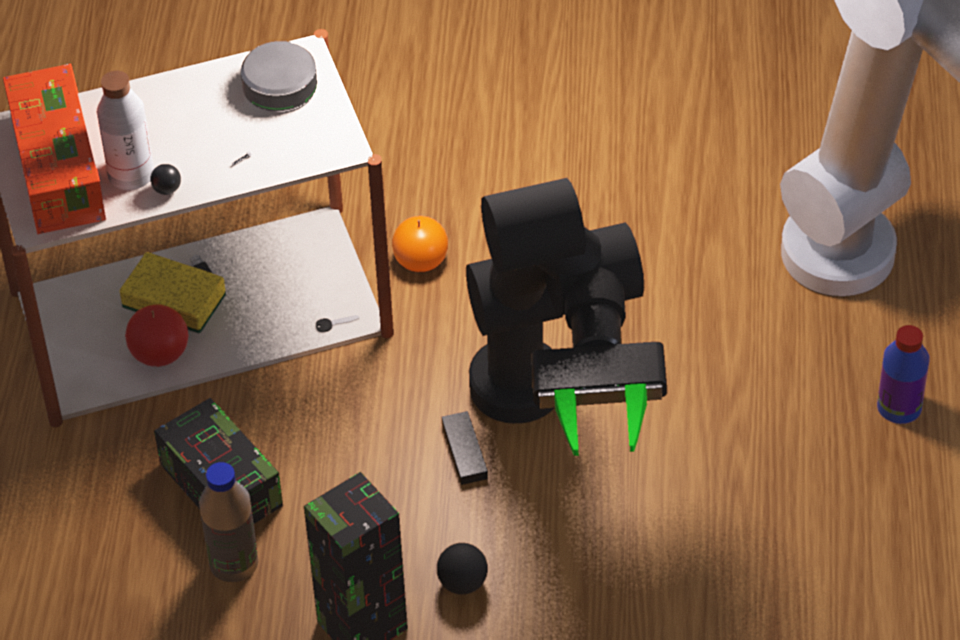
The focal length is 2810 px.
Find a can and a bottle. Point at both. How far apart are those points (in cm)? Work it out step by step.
Can: pixel (279, 76), depth: about 313.9 cm
Bottle: pixel (124, 133), depth: about 301.2 cm
Gap in the image plane: about 17.3 cm
Depth gap = 313.9 - 301.2 = 12.7 cm
Distance = sqrt(gap in the image plane^2 + depth gap^2) = sqrt(17.3^2 + 12.7^2) = 21.5 cm
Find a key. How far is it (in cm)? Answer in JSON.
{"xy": [329, 323], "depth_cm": 332.6}
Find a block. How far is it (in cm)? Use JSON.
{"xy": [464, 448], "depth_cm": 319.5}
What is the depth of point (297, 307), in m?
3.348
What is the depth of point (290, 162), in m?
3.101
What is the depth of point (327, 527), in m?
2.882
